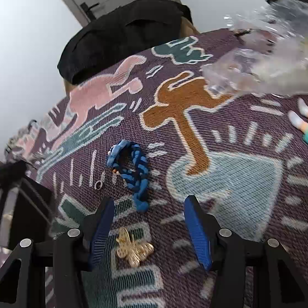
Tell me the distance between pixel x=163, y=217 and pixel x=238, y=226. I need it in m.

Approximately 0.068 m

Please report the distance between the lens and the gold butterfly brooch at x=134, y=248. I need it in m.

Approximately 0.137 m

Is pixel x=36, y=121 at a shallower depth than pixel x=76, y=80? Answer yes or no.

No

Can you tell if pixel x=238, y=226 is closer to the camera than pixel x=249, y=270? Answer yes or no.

No

